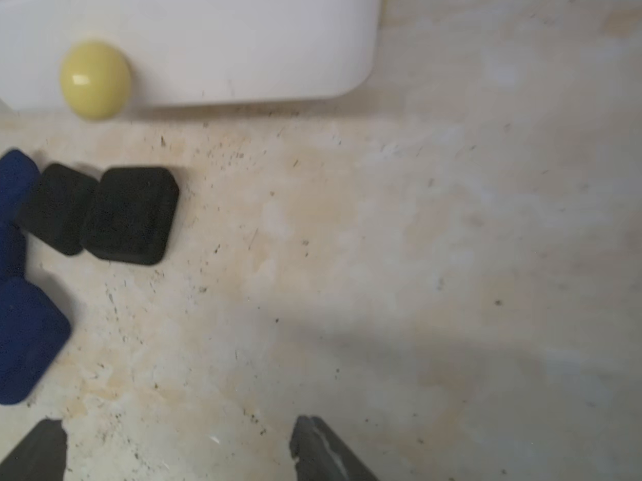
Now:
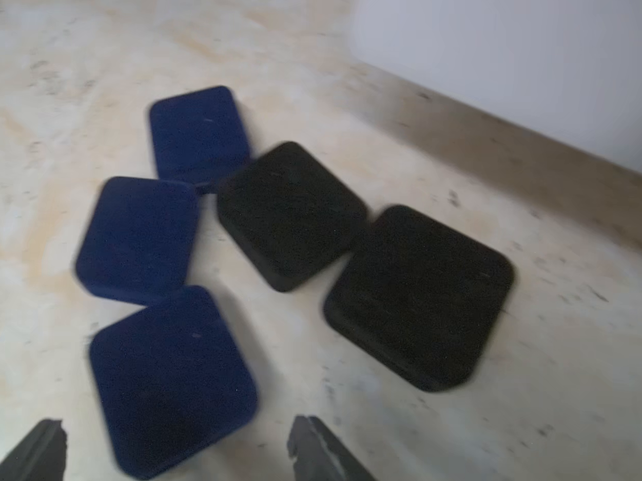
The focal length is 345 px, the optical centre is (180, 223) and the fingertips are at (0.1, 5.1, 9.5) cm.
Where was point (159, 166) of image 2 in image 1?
out of view
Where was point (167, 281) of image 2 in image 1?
out of view
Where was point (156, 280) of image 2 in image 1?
out of view
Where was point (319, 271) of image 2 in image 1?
[83, 231]
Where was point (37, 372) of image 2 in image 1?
out of view
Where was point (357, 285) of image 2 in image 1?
[94, 227]
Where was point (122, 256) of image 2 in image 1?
out of view
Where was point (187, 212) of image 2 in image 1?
[0, 239]
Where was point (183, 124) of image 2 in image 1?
out of view
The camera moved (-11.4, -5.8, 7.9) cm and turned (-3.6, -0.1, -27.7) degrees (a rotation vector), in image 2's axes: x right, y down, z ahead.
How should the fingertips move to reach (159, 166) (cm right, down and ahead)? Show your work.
Match in image 1: out of view, so can't triangulate
Depth ≈ 17.9 cm
Right of the camera ≈ -1.1 cm
Down from the camera ≈ -2.8 cm
Offset = (right, down, depth) - fingertips = (-1.1, -2.8, 17.9) - (0.1, 5.1, 9.5) = (-1.2, -7.9, 8.4) cm
Between the fingers? no
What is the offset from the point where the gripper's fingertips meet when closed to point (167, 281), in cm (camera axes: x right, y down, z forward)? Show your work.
Match in image 1: out of view, so can't triangulate
Depth ≈ 14.5 cm
Right of the camera ≈ -0.5 cm
Down from the camera ≈ 2.2 cm
Offset = (right, down, depth) - fingertips = (-0.5, 2.2, 14.5) - (0.1, 5.1, 9.5) = (-0.6, -2.9, 5.0) cm
Between the fingers? no
